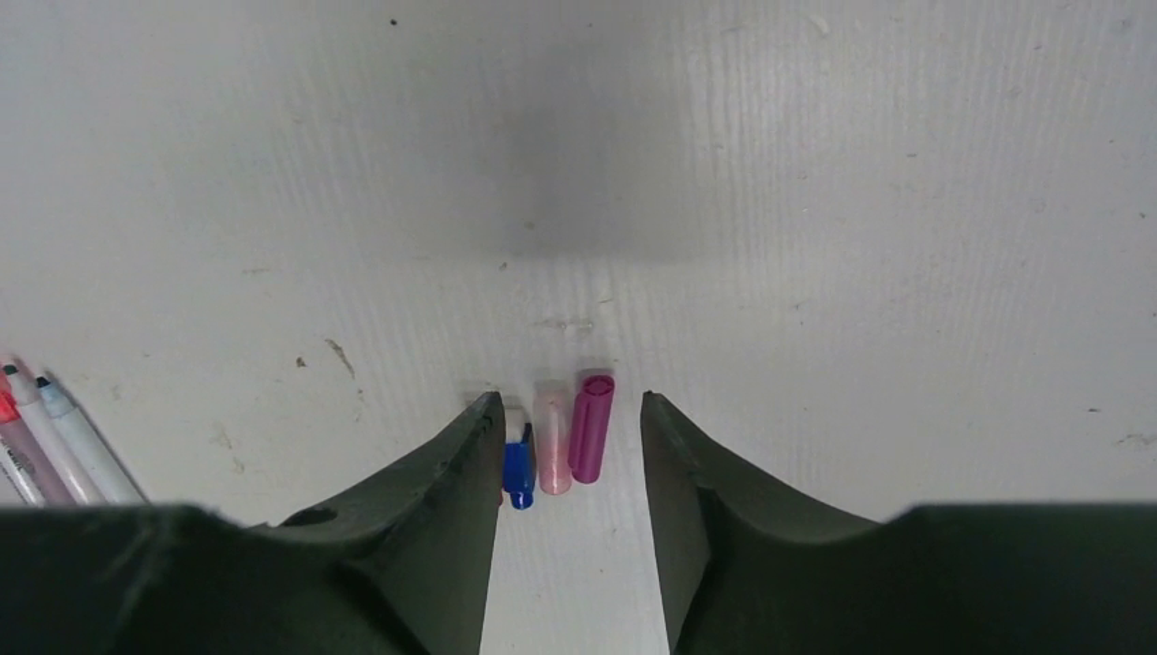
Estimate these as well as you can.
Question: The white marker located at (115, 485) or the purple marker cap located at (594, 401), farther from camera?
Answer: the white marker

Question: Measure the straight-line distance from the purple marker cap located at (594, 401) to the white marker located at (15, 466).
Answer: around 9.3 inches

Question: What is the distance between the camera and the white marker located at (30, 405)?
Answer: around 8.8 inches

